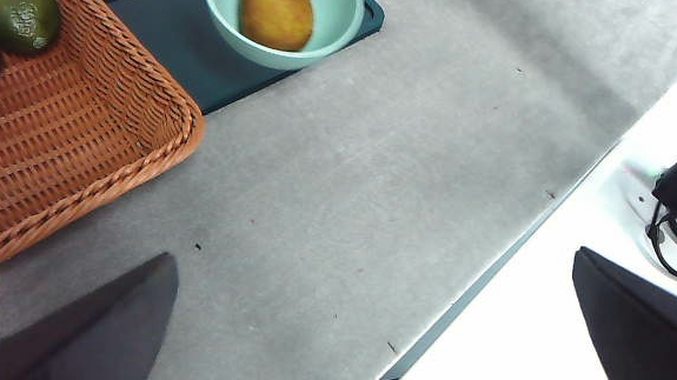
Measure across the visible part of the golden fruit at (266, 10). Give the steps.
True size ≈ 6.5 cm
Opposite edges: (240, 10), (312, 10)
Size in the image = 312 - 240 = 72 px
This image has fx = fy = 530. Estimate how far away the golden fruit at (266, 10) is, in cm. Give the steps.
Depth = focal length × true size / size in the image = 530 × 6.5 / 72 = 47.8 cm
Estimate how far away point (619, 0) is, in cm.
75.0
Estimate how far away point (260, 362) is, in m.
0.360
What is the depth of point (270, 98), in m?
0.490
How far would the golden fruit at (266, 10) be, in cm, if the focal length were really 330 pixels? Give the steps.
Depth = focal length × true size / size in the image = 330 × 6.5 / 72 = 29.8 cm
